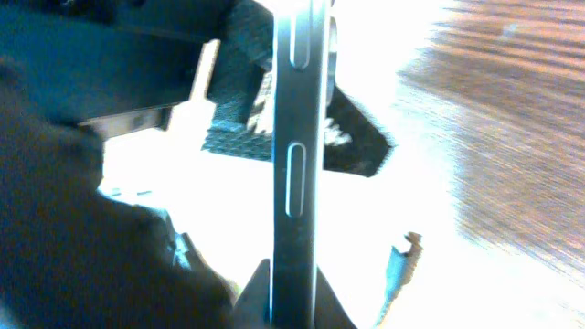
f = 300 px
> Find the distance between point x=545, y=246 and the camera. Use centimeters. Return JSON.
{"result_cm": 10.2}
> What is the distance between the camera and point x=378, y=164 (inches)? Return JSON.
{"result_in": 4.0}
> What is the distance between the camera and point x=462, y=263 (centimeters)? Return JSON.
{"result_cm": 12.7}
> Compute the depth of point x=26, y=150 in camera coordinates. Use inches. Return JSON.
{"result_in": 2.6}
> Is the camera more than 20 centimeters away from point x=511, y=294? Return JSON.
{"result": false}
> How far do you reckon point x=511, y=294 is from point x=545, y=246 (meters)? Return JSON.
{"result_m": 0.024}
